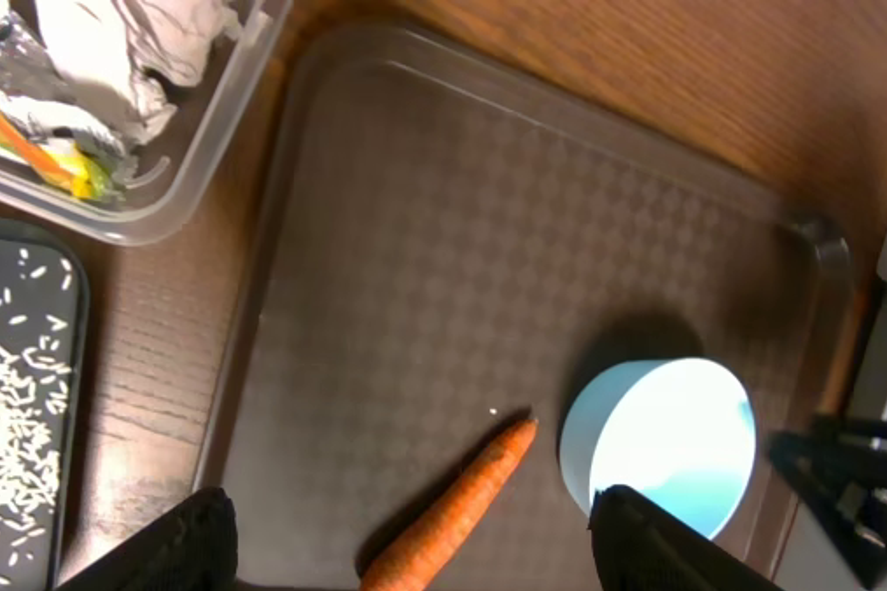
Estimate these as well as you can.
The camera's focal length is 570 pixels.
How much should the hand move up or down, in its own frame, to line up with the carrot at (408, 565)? Down: 0.168 m.
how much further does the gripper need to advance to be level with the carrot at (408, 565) 0.132 m.
